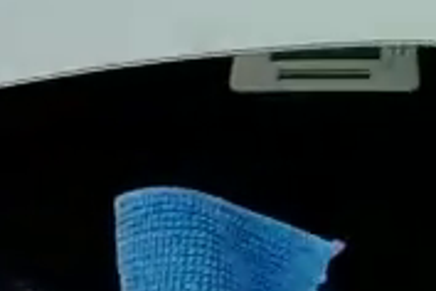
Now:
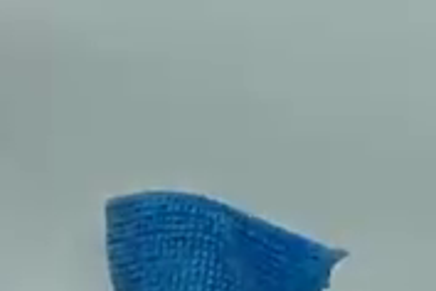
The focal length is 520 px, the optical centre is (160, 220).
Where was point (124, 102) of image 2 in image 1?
out of view
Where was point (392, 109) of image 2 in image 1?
out of view
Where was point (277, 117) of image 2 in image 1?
out of view
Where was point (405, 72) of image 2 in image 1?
out of view
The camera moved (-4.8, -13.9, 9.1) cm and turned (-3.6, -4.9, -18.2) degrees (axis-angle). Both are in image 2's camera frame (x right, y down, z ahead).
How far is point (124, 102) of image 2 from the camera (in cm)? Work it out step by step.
Match in image 1: out of view, so can't triangulate
Estimated depth ≈ 21.3 cm
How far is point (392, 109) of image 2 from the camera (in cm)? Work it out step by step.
Match in image 1: out of view, so can't triangulate
Estimated depth ≈ 17.8 cm
